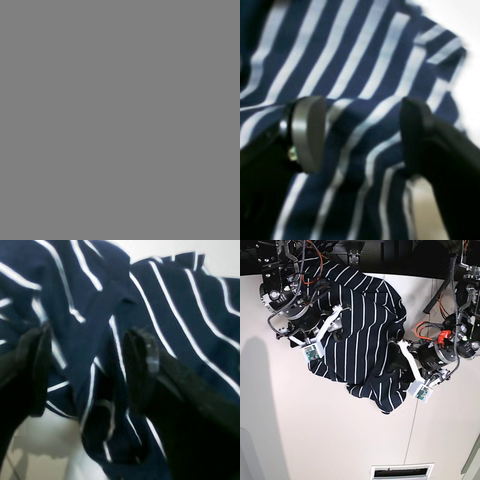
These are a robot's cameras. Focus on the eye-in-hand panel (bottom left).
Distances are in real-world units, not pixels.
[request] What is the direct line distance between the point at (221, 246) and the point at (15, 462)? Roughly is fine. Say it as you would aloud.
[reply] Fourteen inches.
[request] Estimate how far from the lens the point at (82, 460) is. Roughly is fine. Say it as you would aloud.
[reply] Eight inches.
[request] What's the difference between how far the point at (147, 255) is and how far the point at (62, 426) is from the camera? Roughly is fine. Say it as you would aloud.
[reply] Two inches.
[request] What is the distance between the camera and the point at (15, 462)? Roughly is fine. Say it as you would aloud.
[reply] Seven inches.
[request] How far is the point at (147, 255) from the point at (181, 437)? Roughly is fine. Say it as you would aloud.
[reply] Ten inches.
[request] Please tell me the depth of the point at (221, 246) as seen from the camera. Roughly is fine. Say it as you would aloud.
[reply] Eleven inches.
